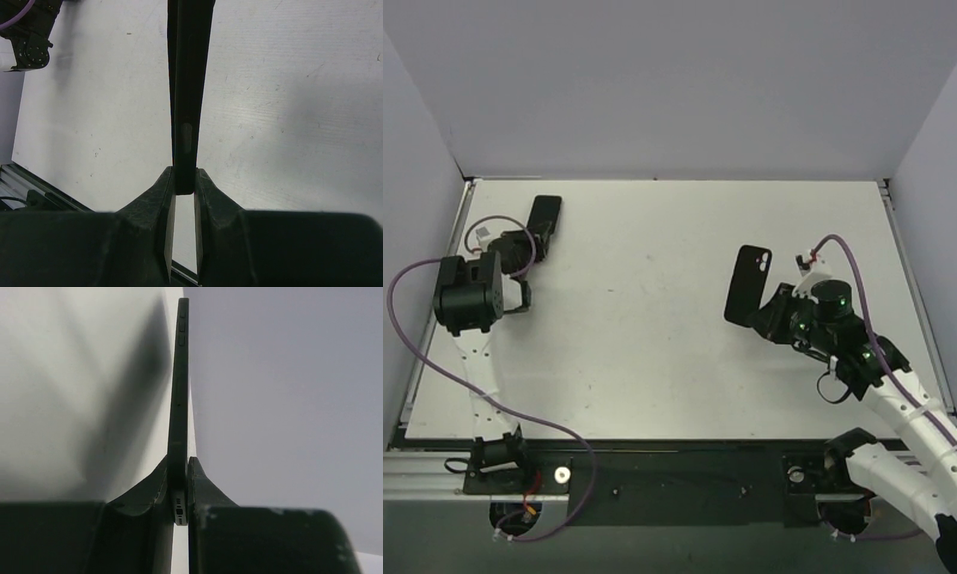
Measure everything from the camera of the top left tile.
Question: checking depth order, the case at (188,89) or the point at (204,249) nearer the camera?
Answer: point at (204,249)

Question: how far between the point at (204,249) and the point at (184,75)
(Unit: cm) Roughly is fine.
Answer: 7

Question: Tell me how far into the scene the point at (373,130) sits, measured from the camera. (Unit: cm) Roughly is fine.
Answer: 23

Question: Would the point at (245,155) be farther from the viewpoint than the point at (40,172)? Reply YES or NO.
Answer: NO.

Question: Please estimate how far the case at (188,89) lies from the point at (258,112). (Unit: cm) Roughly is fine.
Answer: 21

Question: How far is the point at (258,112) beyond the point at (350,164) as seen from the camera? (Unit: cm) Roughly is fine.
Answer: 5

